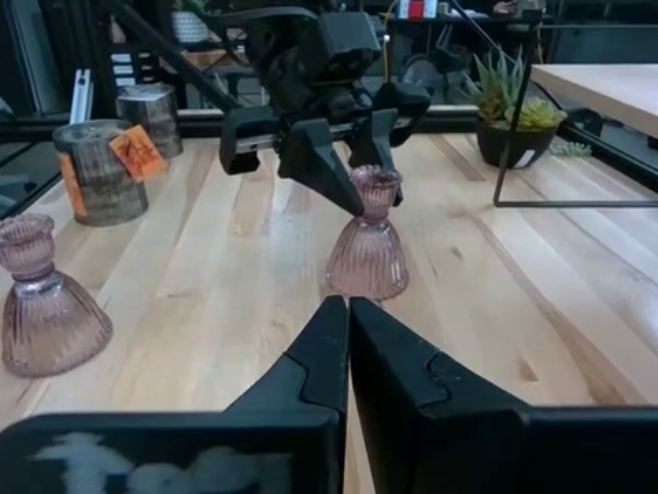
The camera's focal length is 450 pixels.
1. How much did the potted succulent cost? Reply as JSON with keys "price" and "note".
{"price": null, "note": "The photo doesn't show what it cost."}
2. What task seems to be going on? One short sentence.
A robot arm seems to be grasping or placing an object on the wooden table.
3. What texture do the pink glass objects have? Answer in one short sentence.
They have vertical ribs running along the glass.
4. How far is the holder at column 369, row 247 from where the picture was taken? Tell me briefly.
It's roughly 34.1cm from the lens.
